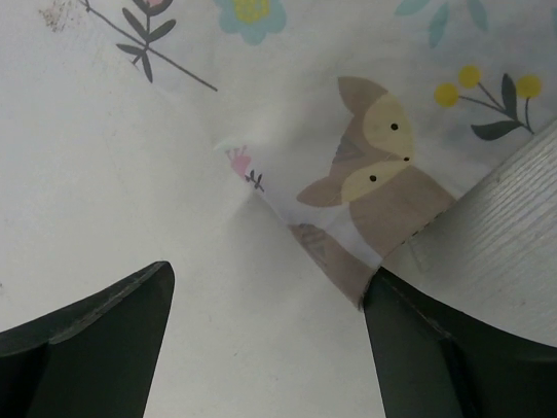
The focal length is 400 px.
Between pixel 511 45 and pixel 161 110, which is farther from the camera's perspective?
pixel 161 110

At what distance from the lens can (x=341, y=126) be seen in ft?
0.487

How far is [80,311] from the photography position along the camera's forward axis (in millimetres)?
94

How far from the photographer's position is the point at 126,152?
7.58 inches

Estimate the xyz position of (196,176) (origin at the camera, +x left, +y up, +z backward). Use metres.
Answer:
(0.037, 0.014, -0.183)

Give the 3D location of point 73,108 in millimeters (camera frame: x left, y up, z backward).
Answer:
(99, 48, -195)

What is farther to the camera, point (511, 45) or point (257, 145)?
point (257, 145)

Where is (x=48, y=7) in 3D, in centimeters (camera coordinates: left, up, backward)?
(10.1, 8.9, -18.0)

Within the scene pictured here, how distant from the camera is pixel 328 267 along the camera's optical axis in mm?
158

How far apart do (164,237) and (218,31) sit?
10.2cm

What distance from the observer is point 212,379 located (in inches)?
9.14

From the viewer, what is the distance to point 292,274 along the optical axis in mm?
185

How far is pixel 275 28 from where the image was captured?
0.146 metres

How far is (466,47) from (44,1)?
17.5 cm

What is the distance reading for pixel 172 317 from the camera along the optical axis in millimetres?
224

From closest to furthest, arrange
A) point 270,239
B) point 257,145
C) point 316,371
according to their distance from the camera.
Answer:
point 257,145
point 270,239
point 316,371

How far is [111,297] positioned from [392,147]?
0.339 feet

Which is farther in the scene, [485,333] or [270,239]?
[270,239]

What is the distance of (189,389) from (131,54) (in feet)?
0.626

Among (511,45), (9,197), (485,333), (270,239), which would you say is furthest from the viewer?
(9,197)

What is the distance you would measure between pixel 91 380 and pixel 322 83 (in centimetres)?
11.7

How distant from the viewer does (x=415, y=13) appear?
0.419ft

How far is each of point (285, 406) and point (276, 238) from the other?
0.342ft
